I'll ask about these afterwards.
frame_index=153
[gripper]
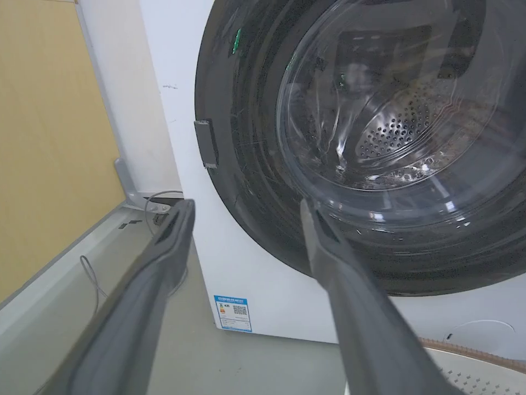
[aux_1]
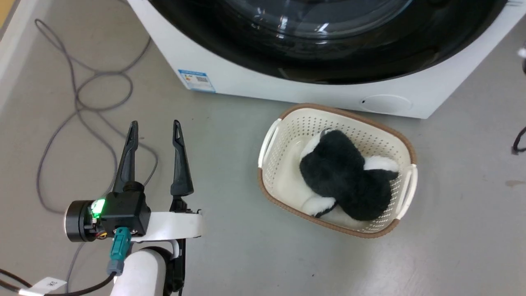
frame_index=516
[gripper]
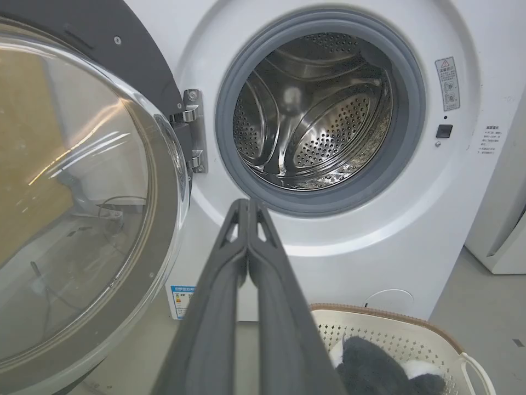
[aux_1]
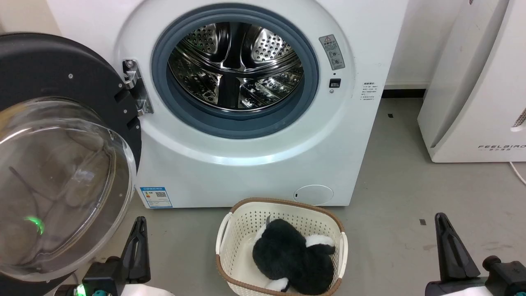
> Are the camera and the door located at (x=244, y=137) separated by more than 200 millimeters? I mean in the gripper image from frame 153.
yes
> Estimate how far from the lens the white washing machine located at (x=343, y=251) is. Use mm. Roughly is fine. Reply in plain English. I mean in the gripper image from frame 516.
532 millimeters.
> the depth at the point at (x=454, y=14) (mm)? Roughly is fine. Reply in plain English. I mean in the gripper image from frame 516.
The point at (x=454, y=14) sits about 349 millimeters away.
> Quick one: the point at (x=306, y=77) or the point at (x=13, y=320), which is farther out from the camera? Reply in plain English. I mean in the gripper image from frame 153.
The point at (x=13, y=320) is deeper.
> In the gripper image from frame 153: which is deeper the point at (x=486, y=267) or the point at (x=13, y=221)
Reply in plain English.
I'd go with the point at (x=13, y=221).
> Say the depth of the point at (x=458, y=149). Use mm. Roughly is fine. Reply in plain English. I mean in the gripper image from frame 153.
Estimated at 357 millimeters.
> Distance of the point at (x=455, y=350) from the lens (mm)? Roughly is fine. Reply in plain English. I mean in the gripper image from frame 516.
It's roughly 456 millimeters from the lens.
